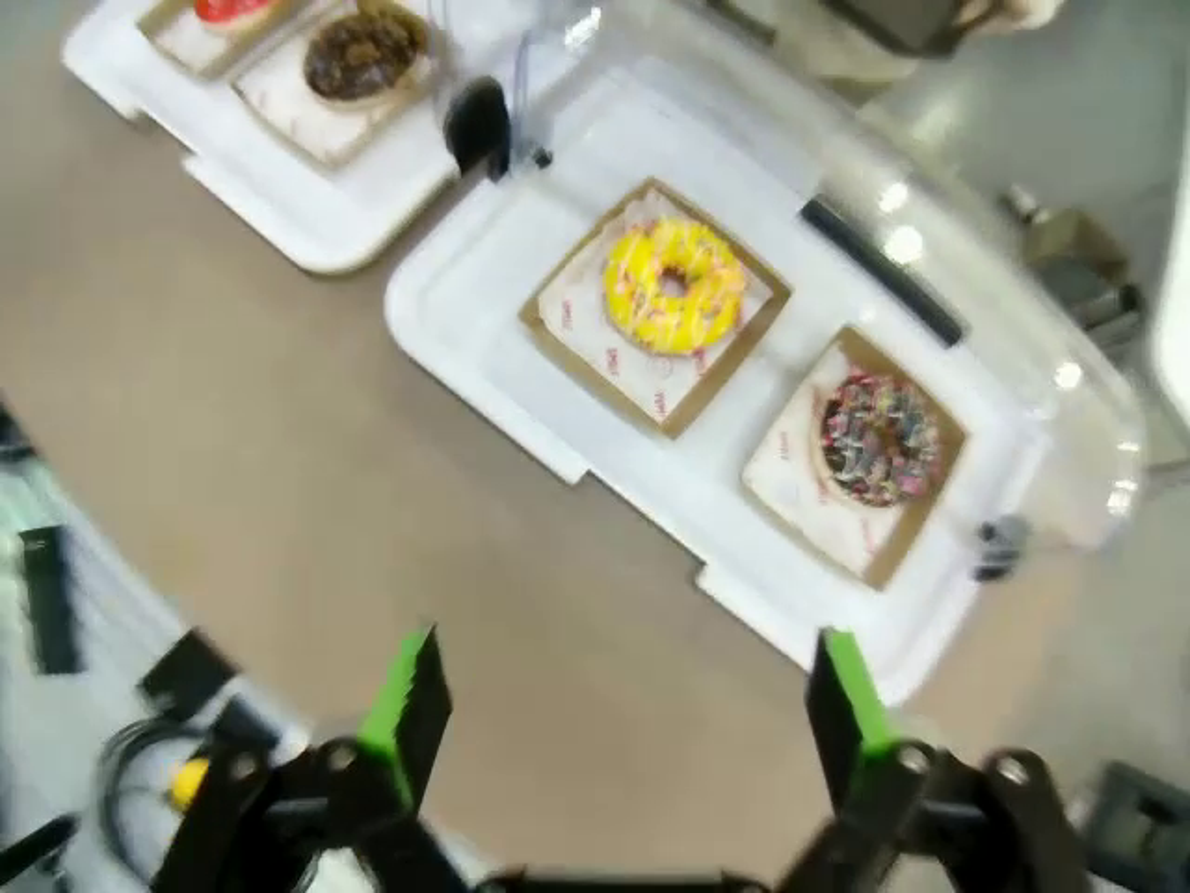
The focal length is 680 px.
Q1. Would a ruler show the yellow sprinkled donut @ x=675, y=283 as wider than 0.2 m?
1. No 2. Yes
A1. 1. No

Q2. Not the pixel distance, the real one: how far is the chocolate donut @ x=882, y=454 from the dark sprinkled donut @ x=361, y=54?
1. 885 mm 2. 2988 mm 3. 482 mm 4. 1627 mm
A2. 3. 482 mm

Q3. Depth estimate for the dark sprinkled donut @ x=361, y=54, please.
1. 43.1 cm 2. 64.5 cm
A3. 1. 43.1 cm

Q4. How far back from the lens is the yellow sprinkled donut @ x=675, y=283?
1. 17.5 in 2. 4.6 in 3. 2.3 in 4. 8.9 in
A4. 1. 17.5 in

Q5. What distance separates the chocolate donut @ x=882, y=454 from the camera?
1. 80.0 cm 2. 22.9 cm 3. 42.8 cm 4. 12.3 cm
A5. 3. 42.8 cm

